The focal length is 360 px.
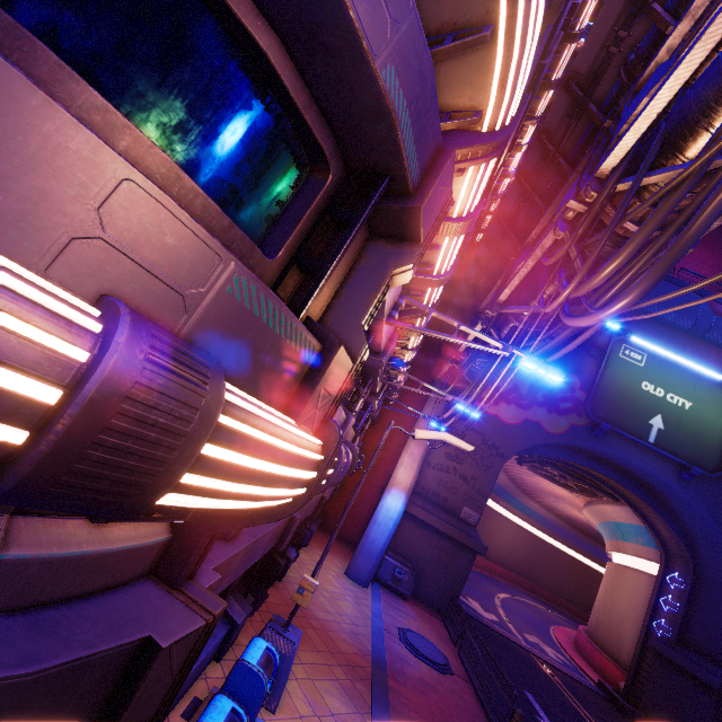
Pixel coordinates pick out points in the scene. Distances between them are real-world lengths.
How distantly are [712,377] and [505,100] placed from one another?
25.7m

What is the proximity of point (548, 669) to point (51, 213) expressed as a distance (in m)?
28.0

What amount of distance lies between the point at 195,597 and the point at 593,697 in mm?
26735

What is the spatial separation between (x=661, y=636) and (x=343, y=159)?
31365 millimetres

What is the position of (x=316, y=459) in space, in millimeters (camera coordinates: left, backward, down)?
(386, -3129, 856)

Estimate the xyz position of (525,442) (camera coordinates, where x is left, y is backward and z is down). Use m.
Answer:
(-9.53, -20.97, 4.75)

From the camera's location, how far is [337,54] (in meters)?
2.47

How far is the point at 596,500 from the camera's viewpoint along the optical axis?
3073cm

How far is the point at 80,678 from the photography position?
2107 millimetres

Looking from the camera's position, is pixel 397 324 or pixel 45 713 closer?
pixel 45 713

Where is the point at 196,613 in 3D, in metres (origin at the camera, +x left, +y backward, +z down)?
(1.34, -2.95, 2.06)

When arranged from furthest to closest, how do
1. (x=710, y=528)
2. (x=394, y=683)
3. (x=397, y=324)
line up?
1. (x=710, y=528)
2. (x=394, y=683)
3. (x=397, y=324)

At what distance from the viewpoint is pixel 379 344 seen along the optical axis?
793 cm

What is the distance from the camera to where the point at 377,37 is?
2439 mm

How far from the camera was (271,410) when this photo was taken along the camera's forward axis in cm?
244

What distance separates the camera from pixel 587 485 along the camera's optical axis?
25562 mm

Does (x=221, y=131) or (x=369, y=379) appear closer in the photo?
(x=221, y=131)

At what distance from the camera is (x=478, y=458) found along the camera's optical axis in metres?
20.8

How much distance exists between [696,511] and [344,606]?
20.7 metres

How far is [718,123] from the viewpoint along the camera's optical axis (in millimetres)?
4914

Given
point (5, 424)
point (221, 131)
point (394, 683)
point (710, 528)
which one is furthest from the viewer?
point (710, 528)

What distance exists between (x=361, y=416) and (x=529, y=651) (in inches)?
686

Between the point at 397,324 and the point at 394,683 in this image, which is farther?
the point at 394,683
